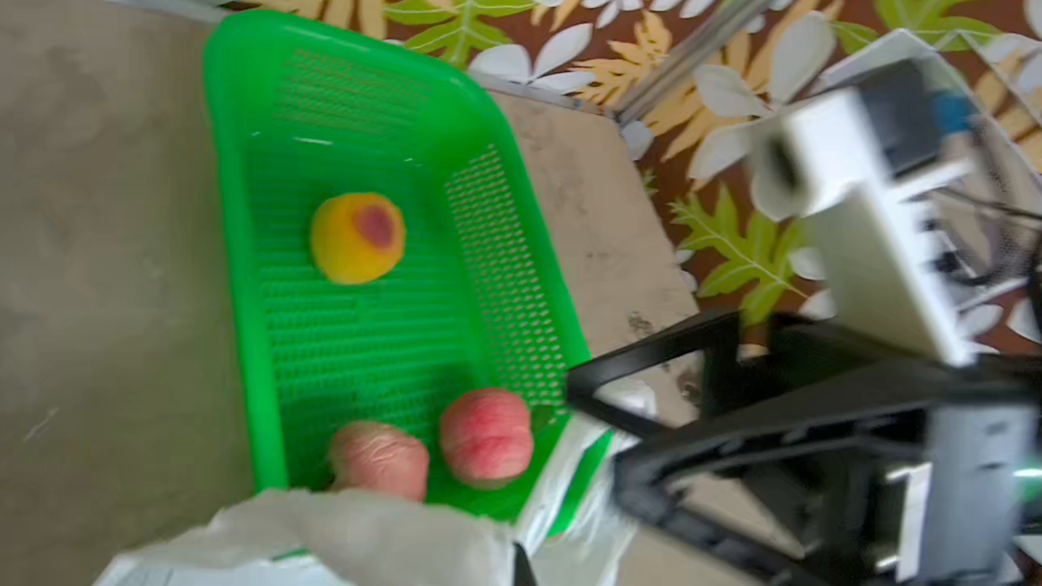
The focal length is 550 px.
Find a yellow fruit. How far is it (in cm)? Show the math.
Position in the image: (357, 223)
Endpoints: (311, 239), (404, 239)
Apparent span = 404 - 311 = 93 px
Physical span ~ 6.9 cm
Distance = focal length * physical span / apparent span = 550 * 6.9 / 93 = 40.8 cm
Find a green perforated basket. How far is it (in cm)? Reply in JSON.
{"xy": [336, 111], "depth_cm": 47.1}
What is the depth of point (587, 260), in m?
0.681
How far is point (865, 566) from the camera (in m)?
0.138
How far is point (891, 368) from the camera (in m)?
0.146
